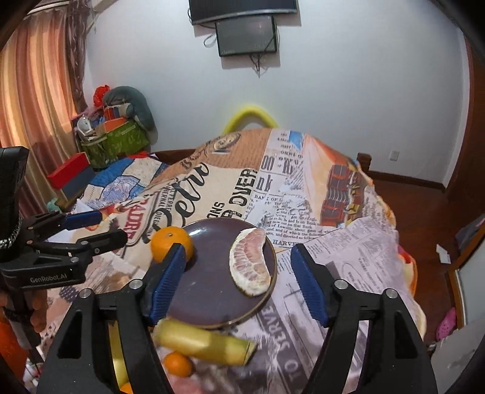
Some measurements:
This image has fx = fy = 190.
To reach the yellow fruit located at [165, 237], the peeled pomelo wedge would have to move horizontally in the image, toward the left.
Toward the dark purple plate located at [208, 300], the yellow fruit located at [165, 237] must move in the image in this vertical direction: down.
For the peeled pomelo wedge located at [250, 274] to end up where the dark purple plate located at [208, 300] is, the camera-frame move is 55 millimetres left, 40 millimetres down and 0 millimetres back.
